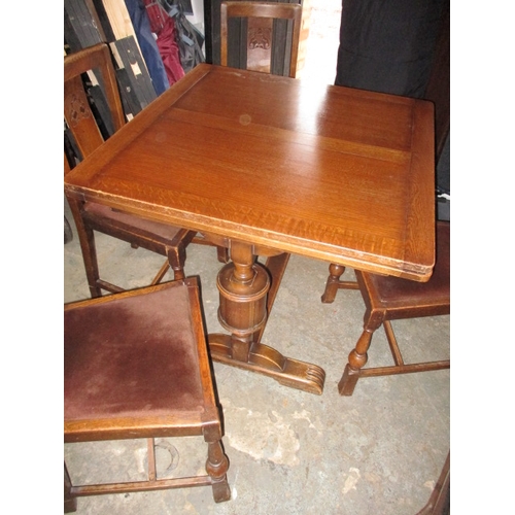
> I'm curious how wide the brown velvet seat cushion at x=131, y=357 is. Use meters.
0.32
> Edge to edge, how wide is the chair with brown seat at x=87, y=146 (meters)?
0.39
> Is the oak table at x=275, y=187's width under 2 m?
yes
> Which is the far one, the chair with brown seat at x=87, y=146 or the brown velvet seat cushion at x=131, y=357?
chair with brown seat
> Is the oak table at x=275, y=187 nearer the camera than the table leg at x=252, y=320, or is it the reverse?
oak table
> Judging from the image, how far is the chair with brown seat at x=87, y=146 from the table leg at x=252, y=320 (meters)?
0.71
